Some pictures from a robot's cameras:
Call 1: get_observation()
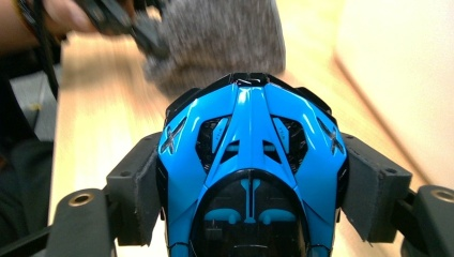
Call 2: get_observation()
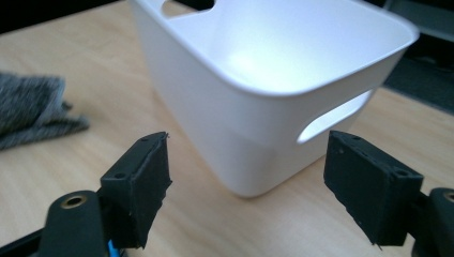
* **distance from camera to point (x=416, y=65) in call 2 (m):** 1.737
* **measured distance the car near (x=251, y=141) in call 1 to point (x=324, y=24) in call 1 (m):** 0.356
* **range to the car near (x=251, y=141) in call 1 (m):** 0.072
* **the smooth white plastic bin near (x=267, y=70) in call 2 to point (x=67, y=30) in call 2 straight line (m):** 0.412
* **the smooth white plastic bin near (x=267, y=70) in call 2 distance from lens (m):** 0.368
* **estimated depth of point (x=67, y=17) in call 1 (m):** 0.223
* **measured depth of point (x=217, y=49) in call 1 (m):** 0.225
